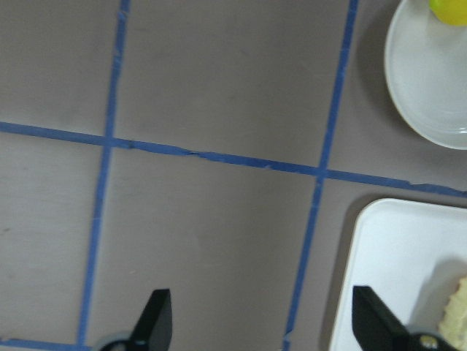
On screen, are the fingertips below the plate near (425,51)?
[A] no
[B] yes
[B] yes
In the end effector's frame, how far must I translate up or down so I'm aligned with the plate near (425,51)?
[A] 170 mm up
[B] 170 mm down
[A] 170 mm up
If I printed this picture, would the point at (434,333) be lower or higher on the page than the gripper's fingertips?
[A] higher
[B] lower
[B] lower
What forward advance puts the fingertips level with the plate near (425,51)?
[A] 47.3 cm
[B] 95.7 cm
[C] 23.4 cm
[C] 23.4 cm
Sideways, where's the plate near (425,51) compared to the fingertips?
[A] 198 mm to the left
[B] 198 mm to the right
[B] 198 mm to the right
